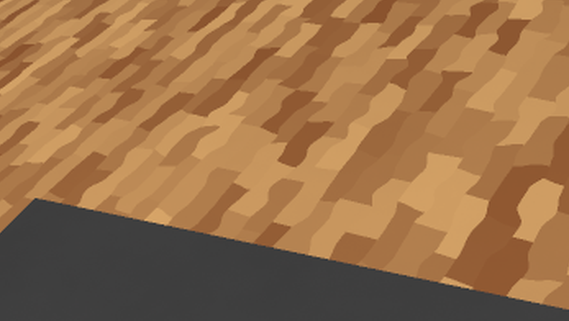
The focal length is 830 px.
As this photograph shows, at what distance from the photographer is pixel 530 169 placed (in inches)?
12.86

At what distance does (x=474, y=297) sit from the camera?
0.911 ft

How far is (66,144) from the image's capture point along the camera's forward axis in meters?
0.40

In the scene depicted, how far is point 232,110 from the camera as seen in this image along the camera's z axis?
39.8 cm

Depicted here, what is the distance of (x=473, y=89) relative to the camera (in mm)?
376

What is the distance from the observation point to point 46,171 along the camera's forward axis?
384mm
